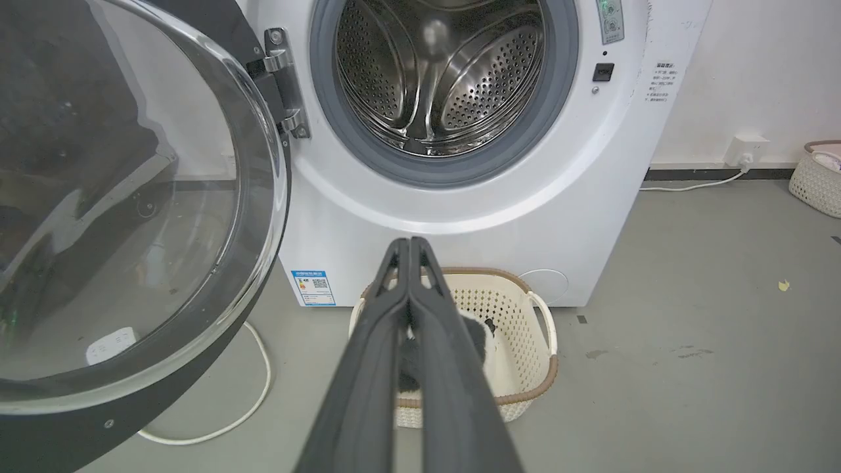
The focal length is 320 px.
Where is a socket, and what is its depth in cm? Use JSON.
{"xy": [749, 145], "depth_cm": 94.3}
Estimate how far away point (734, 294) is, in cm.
69.8
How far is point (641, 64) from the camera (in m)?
0.376
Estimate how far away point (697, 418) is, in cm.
51.2
